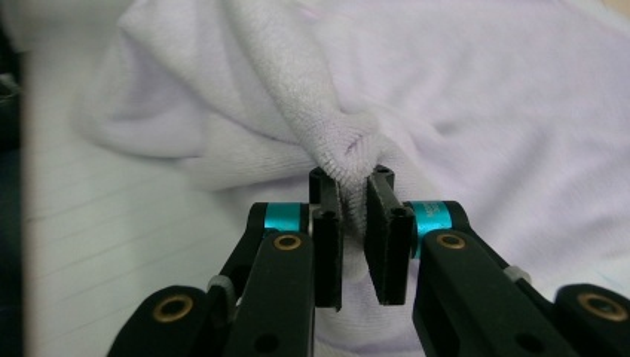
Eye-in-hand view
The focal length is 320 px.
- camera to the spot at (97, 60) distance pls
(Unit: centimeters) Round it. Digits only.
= 28
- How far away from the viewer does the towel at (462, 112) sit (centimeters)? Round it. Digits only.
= 24
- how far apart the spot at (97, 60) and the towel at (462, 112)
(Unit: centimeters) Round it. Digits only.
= 31
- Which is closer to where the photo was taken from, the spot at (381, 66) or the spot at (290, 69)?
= spot at (290, 69)
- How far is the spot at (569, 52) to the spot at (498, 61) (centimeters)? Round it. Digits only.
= 6
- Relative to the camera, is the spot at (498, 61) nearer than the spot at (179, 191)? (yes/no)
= no
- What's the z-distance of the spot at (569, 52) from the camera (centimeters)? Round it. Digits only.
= 26
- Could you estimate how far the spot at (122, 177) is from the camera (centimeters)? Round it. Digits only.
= 22
